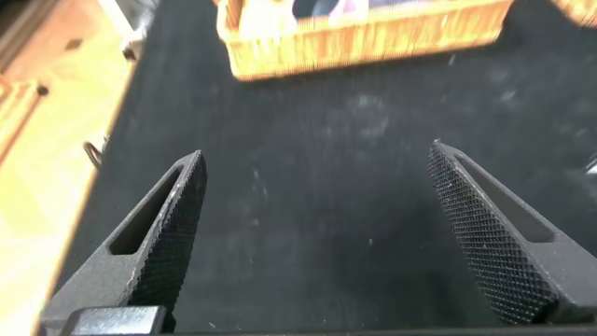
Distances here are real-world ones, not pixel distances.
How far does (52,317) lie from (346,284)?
23.8cm

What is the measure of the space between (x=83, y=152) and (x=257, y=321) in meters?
1.420

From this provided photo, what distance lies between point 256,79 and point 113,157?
220 mm

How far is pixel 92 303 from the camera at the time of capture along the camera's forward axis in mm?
65

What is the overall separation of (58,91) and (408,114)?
1890 mm

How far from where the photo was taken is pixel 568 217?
0.897ft

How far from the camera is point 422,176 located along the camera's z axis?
0.317m

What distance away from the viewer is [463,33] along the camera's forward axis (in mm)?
413

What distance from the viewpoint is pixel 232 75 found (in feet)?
1.491

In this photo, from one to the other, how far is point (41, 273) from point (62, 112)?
835mm

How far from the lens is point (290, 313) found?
26.0 centimetres

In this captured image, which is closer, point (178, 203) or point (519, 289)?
point (519, 289)

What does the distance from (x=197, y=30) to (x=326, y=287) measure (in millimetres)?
488

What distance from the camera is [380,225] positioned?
293mm

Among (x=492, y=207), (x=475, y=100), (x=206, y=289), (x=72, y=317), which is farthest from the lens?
(x=475, y=100)

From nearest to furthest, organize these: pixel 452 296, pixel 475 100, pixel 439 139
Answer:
pixel 452 296 → pixel 439 139 → pixel 475 100

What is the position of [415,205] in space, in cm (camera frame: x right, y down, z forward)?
(12.2, 3.9, 30.0)

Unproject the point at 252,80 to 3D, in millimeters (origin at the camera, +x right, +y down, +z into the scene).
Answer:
(-59, -126, 443)

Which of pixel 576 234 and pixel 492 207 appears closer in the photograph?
pixel 492 207

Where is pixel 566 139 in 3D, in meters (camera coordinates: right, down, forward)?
(0.294, -0.029, 0.320)

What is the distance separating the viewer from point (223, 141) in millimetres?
379

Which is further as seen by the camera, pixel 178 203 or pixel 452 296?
pixel 452 296

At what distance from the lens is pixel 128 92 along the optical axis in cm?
45.8
